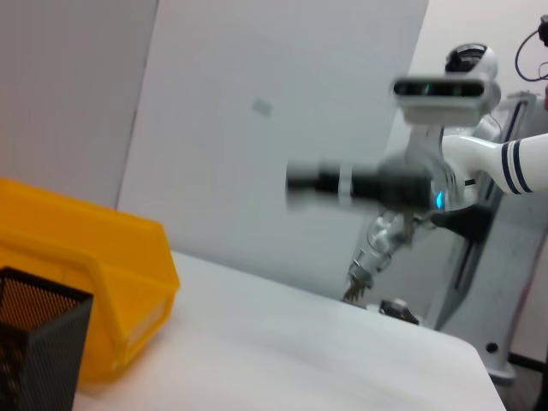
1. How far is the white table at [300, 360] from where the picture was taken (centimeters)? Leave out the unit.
58.7
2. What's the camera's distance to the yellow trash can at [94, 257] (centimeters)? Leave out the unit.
40.4
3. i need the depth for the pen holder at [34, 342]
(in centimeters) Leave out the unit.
30.4
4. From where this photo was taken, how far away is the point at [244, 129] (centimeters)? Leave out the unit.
82.8
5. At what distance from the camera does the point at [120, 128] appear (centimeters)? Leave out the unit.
82.3
